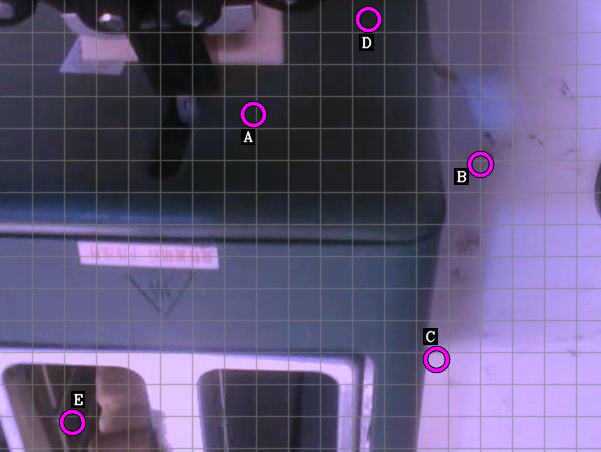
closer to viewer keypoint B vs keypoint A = keypoint A
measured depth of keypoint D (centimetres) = 25
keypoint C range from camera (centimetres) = 44
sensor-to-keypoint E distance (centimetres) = 26
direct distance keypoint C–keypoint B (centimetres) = 12
